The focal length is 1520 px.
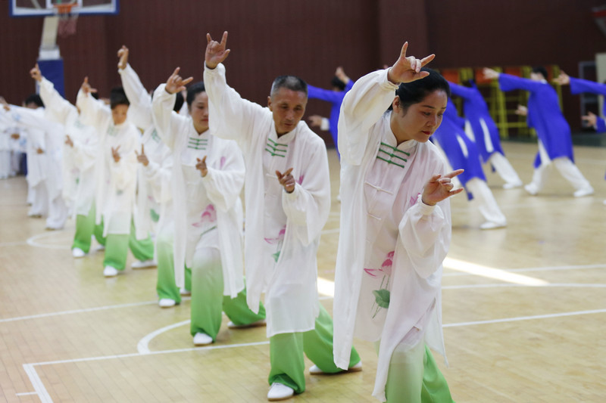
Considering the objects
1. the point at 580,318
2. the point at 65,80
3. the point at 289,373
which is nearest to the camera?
the point at 289,373

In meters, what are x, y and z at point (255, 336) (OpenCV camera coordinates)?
(-0.36, 1.02, 11.51)

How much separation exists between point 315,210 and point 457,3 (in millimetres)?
38332

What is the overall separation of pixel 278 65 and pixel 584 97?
10.0 m

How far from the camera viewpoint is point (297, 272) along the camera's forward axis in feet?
29.4

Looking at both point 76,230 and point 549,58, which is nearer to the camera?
point 76,230

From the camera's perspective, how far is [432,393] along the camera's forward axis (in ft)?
24.6

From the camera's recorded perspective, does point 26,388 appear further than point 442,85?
Yes

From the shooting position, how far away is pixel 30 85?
40.9m

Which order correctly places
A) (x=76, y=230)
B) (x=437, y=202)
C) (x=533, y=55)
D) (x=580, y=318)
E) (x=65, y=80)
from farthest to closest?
(x=533, y=55)
(x=65, y=80)
(x=76, y=230)
(x=580, y=318)
(x=437, y=202)

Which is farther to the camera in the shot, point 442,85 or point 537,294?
point 537,294

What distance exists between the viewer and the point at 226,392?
356 inches

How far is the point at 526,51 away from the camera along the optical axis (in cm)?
4709

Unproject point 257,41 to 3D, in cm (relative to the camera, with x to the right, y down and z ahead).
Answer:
(-131, -466, 4419)

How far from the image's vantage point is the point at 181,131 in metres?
11.7

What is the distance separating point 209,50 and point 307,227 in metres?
1.18

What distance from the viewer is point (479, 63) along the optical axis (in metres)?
46.9

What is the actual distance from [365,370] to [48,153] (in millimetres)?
16329

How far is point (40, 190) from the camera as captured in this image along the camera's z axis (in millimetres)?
25749

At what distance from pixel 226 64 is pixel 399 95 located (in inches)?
1480

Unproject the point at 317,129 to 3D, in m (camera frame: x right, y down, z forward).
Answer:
(0.43, -2.20, 46.51)

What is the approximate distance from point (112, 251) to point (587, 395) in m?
8.99

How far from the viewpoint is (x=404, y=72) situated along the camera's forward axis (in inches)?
239
